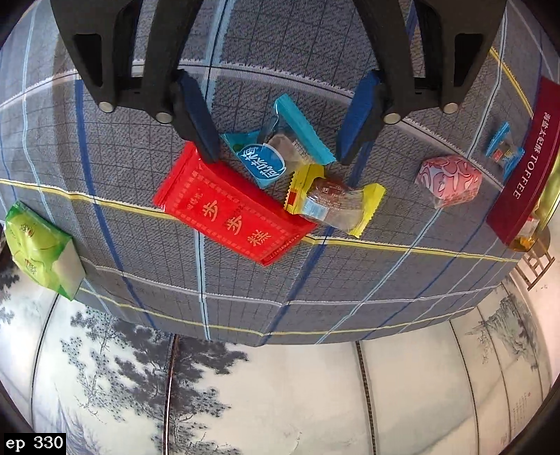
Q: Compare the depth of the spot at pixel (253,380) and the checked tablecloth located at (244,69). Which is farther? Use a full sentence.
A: Out of the spot at pixel (253,380) and the checked tablecloth located at (244,69), the one further from the camera is the spot at pixel (253,380).
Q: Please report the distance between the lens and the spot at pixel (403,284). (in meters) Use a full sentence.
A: The spot at pixel (403,284) lies at roughly 0.244m from the camera.
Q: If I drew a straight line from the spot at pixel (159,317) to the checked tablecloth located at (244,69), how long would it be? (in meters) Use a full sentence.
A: As the crow flies, the spot at pixel (159,317) to the checked tablecloth located at (244,69) is 0.353m.
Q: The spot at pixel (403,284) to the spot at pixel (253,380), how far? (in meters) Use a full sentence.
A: The vector from the spot at pixel (403,284) to the spot at pixel (253,380) has a length of 0.403m.
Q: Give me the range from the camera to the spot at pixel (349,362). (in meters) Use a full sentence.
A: The z-distance from the camera to the spot at pixel (349,362) is 0.475m.
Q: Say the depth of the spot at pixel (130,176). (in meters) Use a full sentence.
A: The distance from the camera to the spot at pixel (130,176) comes out to 0.131m.
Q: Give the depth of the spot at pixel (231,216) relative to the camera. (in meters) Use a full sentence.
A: From where the picture was taken, the spot at pixel (231,216) is about 0.143m away.
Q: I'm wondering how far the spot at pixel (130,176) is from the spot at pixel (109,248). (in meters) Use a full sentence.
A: As the crow flies, the spot at pixel (109,248) to the spot at pixel (130,176) is 0.108m.
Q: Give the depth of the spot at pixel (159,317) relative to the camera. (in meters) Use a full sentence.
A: In this image, the depth of the spot at pixel (159,317) is roughly 0.283m.
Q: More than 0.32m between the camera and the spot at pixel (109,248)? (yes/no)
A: No
